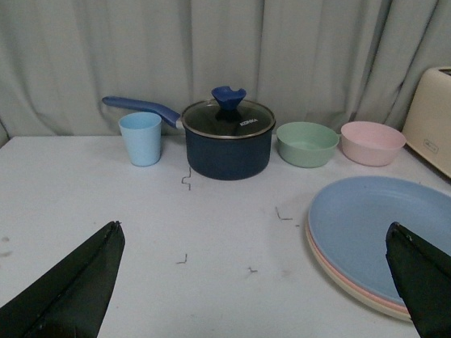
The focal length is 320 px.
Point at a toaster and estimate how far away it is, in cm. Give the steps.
Location: (440, 125)
Edges: (440, 68), (440, 171)
Size in pixels = 171 - 68 = 103 px
True size ~ 19.4 cm
Depth = focal length * true size / size in pixels = 320 * 19.4 / 103 = 60.3 cm
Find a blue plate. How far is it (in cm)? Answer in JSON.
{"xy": [352, 213], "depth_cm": 48.4}
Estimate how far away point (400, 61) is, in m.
0.62
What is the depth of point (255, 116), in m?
0.57
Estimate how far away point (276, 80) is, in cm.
63.3
